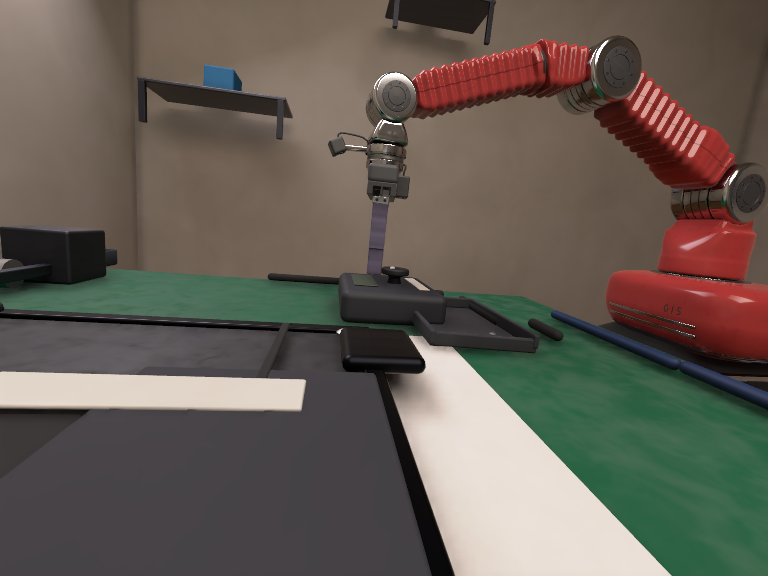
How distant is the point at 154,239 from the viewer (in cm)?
179.7

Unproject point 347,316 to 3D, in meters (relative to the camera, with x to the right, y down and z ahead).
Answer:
(-0.053, 0.041, 0.517)

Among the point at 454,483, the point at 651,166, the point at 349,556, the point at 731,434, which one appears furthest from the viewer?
the point at 651,166

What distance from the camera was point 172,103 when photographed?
1701 mm

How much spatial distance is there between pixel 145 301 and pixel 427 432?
0.49 metres

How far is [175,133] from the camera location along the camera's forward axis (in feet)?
5.66

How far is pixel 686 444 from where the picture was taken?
278 millimetres

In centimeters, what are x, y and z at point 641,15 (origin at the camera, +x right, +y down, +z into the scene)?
(138.6, -146.7, 193.3)

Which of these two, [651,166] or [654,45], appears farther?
[654,45]

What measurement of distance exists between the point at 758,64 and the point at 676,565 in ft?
10.26

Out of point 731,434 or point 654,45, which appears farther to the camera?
point 654,45

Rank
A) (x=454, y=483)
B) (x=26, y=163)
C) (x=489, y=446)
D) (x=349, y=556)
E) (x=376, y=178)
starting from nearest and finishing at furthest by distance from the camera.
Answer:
(x=349, y=556) → (x=454, y=483) → (x=489, y=446) → (x=376, y=178) → (x=26, y=163)

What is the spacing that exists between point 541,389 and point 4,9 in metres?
1.65

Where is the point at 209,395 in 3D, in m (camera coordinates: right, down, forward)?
(-0.102, 0.063, 0.209)

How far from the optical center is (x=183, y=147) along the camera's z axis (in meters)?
1.74

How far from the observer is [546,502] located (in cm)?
19.7

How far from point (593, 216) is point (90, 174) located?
8.134 feet

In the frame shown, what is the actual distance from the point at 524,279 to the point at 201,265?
1.79 metres

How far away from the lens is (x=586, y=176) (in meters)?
2.05

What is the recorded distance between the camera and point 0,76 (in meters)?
1.01

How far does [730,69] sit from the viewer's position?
205.9cm

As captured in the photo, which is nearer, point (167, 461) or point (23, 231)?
point (167, 461)

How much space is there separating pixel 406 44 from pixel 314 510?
2.12 m
